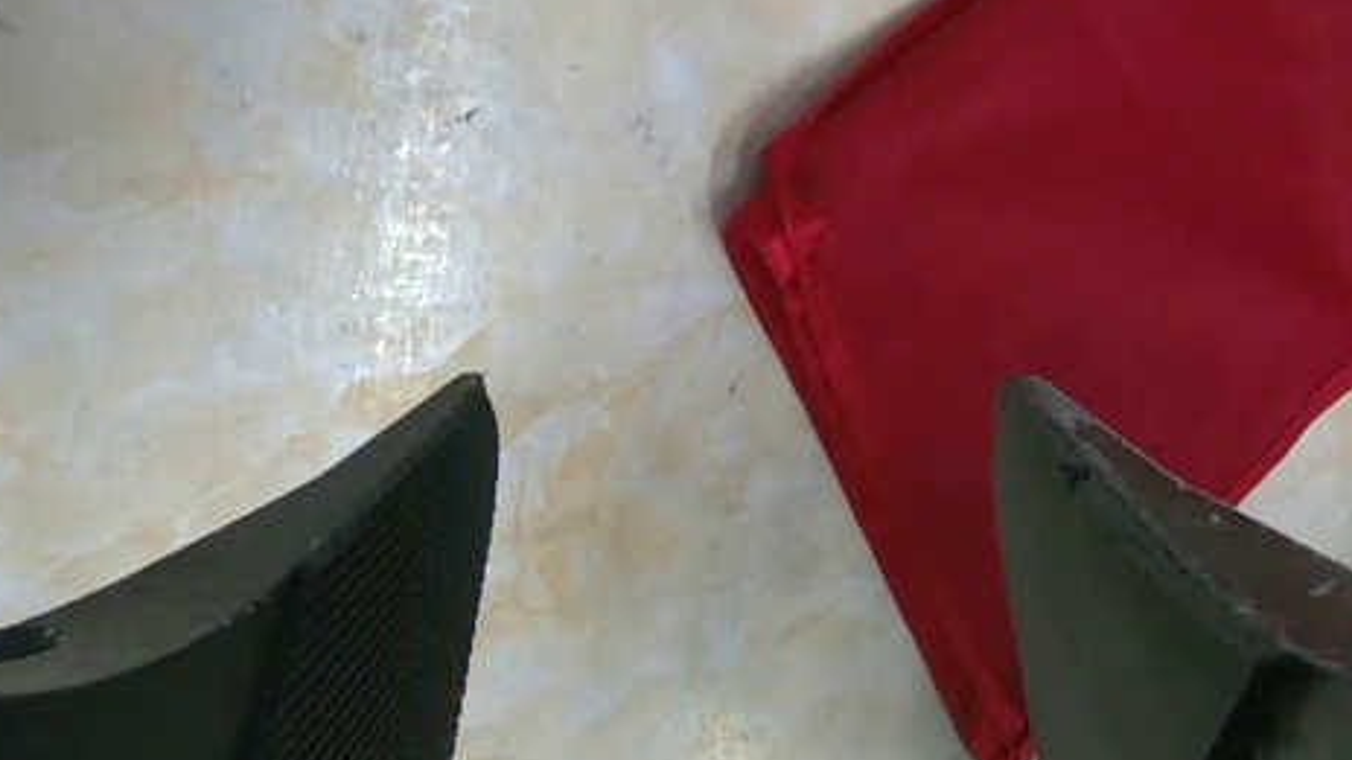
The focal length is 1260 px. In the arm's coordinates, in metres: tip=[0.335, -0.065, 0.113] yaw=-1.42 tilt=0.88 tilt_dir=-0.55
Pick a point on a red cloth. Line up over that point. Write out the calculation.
Red cloth: pixel (1091, 196)
Spot straight below the gripper: (408, 252)
Offset right in the picture ≈ 0.190 m
Offset up in the picture ≈ -0.012 m (measured in the arm's xy plane; from this camera angle, the point appears above the landing spot)
Picture right, in the arm's axes = (cos(yaw), sin(yaw)) = (cos(-1.42), sin(-1.42)) = (0.150, -0.989)
Picture up, in the arm's axes = (-sin(yaw), cos(yaw)) = (0.989, 0.150)
Move = offset right × picture right + offset up × picture up = 0.190 × (0.150, -0.989) + (-0.012) × (0.989, 0.150) = (0.017, -0.190) m
Target = tip + move = (0.335, -0.065) + (0.017, -0.190) = (0.352, -0.255) m
Length of the move = √(0.017² + (-0.190)²) = 0.191 m
Lined up to begin with (within 0.02 m)? 0.191 ≥ 0.02, so no
